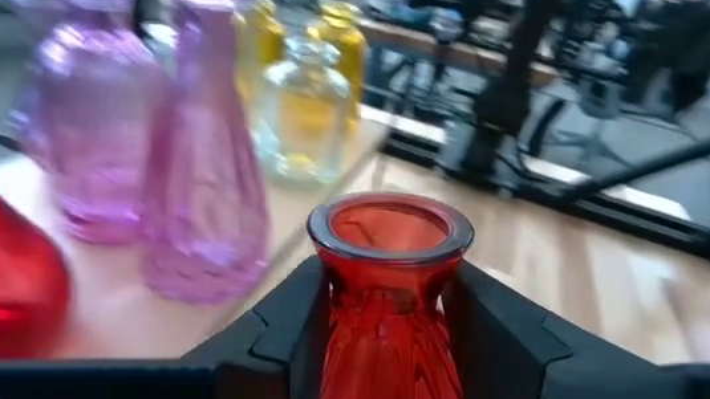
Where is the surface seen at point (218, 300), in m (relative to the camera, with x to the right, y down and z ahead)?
(-0.070, 0.051, 0.218)

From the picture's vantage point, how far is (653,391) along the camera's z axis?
0.043 meters

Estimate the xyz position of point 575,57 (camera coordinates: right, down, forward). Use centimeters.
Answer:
(102.7, -66.3, 200.3)

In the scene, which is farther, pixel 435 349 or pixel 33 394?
pixel 435 349

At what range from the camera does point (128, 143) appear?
0.221 meters

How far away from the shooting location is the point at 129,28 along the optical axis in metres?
0.209

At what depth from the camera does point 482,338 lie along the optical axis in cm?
8.1

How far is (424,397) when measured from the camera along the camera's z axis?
0.092 meters

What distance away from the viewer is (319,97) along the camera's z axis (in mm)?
301

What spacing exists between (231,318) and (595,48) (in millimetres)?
2334

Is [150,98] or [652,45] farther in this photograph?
[652,45]

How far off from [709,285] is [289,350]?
70.7 cm

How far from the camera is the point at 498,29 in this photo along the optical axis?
1719 millimetres

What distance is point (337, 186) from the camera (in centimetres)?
33.7

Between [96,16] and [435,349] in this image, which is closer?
[435,349]

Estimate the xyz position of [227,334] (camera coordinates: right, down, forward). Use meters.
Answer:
(-0.020, 0.021, 0.066)

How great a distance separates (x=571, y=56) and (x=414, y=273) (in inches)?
88.80

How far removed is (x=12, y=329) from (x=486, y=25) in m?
1.800

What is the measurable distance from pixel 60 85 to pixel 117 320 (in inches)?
4.54

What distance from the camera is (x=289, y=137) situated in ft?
1.012

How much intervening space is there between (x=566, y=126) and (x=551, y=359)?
3.332 m

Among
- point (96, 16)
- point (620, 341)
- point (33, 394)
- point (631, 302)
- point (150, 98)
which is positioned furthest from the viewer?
point (631, 302)

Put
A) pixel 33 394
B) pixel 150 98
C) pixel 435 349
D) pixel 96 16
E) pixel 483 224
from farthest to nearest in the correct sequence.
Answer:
pixel 483 224, pixel 150 98, pixel 96 16, pixel 435 349, pixel 33 394
